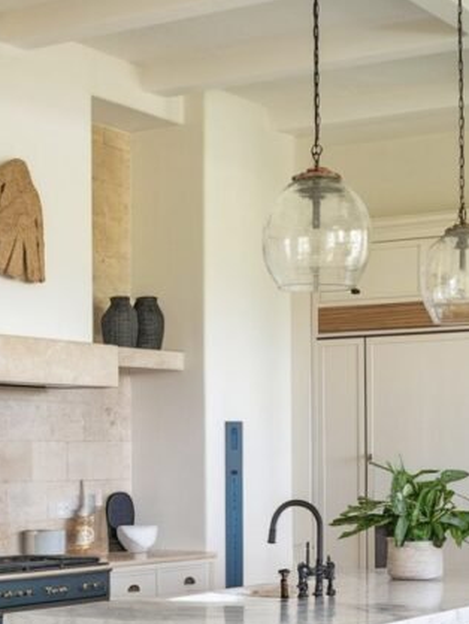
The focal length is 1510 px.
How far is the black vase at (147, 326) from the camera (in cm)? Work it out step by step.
Edges: (148, 295), (152, 350)
Actual size ≈ 30.2 cm
Size in the image = √((152 - 148)² + (350 - 295)²) = 55 px
Distance = focal length × actual size / size in the image = 1510 × 30.2 / 55 = 829.1 cm
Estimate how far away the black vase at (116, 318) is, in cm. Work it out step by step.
Edges: (119, 295), (119, 347)
Actual size ≈ 28.1 cm
Size in the image = 347 - 295 = 52 px
Distance = focal length × actual size / size in the image = 1510 × 28.1 / 52 = 816.0 cm
